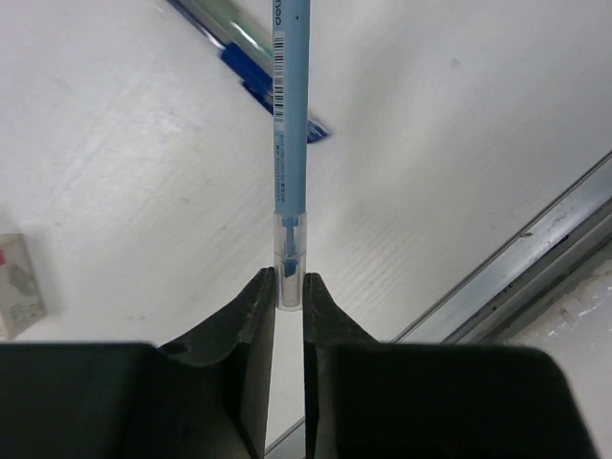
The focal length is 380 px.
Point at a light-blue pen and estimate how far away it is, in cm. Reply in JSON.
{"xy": [290, 253], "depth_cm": 13.7}
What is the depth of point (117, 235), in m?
0.21
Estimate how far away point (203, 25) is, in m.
0.18
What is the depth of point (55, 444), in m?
0.03
